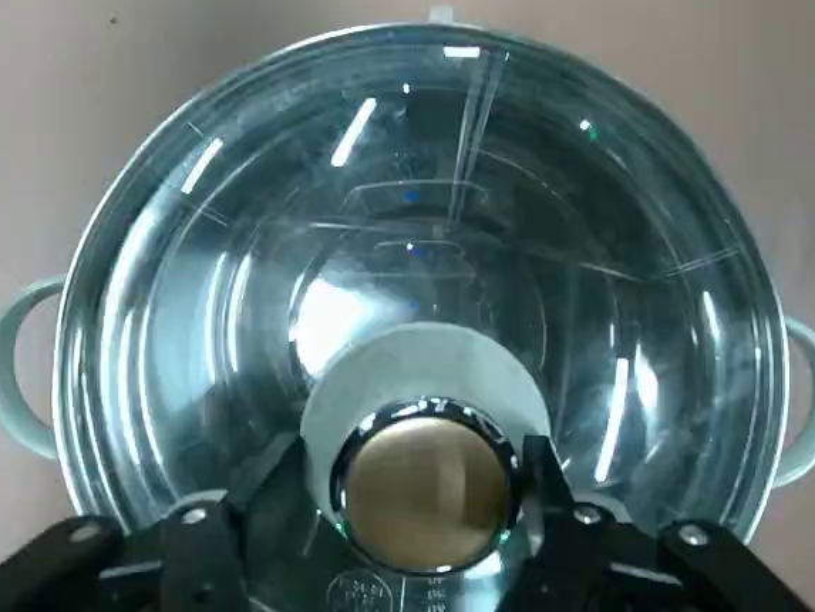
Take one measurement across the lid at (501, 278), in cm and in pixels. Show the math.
Real size ≈ 22.3 cm
Endpoints: (72, 272), (770, 283)
Apparent size = √((770 - 72)² + (283 - 272)²) = 698 px
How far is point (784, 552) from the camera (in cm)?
34.2
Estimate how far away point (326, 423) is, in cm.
13.8
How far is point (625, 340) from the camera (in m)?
0.216
